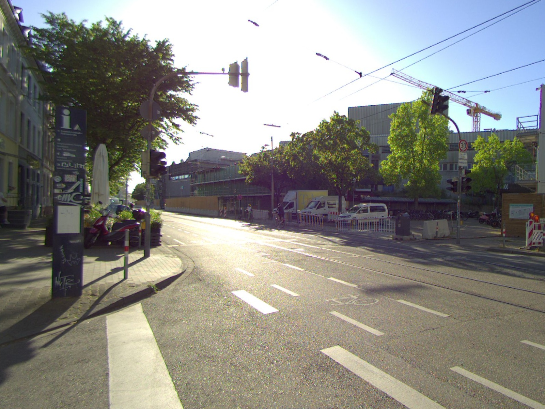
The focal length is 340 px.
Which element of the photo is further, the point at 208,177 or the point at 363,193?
the point at 208,177

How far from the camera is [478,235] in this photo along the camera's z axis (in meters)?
18.1

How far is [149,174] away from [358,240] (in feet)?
31.0

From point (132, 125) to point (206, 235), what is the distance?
1203 cm

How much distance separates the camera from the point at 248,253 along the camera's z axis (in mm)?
10781

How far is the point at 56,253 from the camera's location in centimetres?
526

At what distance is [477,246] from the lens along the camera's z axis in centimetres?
1442

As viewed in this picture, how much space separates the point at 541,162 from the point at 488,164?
29313 mm

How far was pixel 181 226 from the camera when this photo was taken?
73.7 ft

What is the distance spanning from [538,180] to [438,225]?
21.9 feet

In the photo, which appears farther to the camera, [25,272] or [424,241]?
[424,241]

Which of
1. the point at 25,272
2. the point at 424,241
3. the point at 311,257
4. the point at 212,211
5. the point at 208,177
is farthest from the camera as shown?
the point at 208,177

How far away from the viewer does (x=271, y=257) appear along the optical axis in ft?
32.6

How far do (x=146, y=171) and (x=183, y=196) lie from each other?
61407 millimetres

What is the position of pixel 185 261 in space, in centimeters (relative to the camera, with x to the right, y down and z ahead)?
(-240, 153, 946)

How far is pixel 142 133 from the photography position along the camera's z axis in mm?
10186

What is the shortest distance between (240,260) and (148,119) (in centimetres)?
489

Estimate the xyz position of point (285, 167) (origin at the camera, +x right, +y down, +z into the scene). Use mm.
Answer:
(1651, -4428, 41846)

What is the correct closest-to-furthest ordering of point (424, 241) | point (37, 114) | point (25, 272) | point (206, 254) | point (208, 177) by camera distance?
point (25, 272), point (206, 254), point (424, 241), point (37, 114), point (208, 177)

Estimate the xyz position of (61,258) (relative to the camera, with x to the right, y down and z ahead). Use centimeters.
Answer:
(-323, 79, 535)

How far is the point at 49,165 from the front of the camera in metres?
5.25

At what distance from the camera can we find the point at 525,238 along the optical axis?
1349 centimetres

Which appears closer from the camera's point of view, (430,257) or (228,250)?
(430,257)
